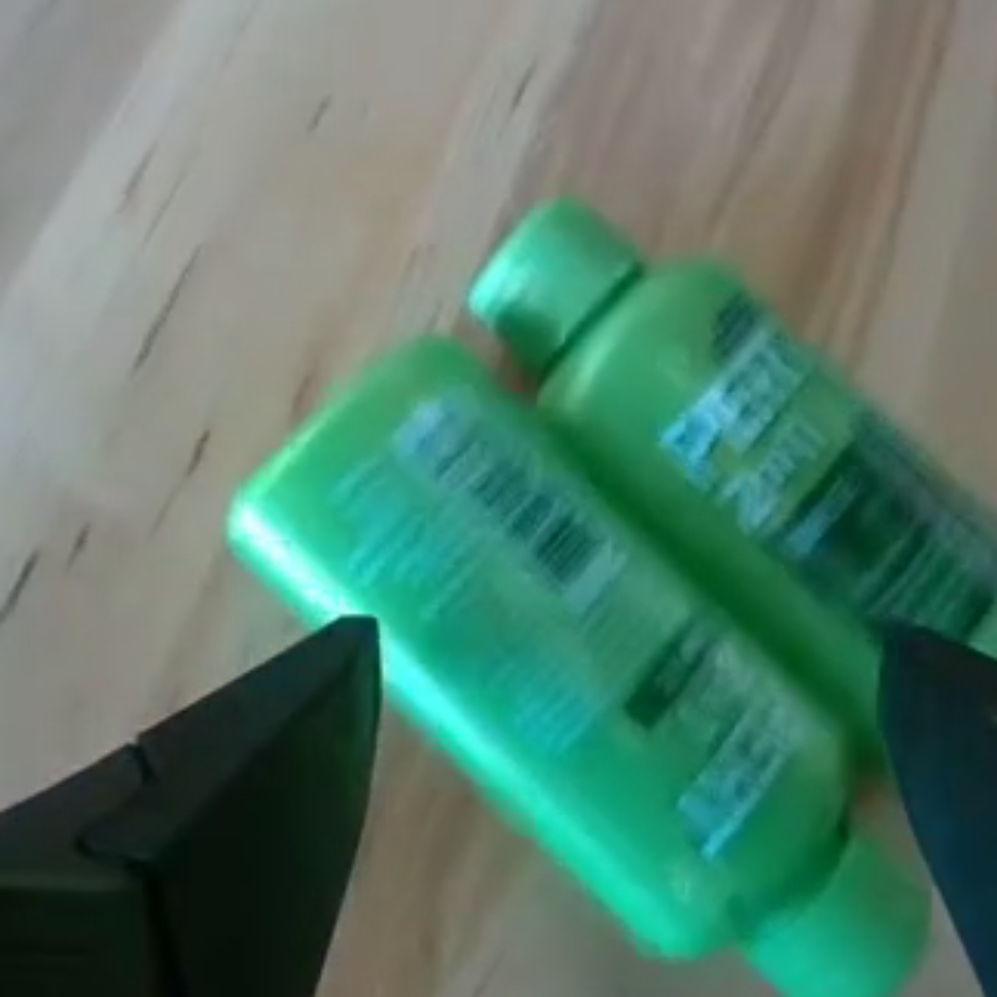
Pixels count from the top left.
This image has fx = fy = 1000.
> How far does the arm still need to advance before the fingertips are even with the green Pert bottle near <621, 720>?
about 7 mm
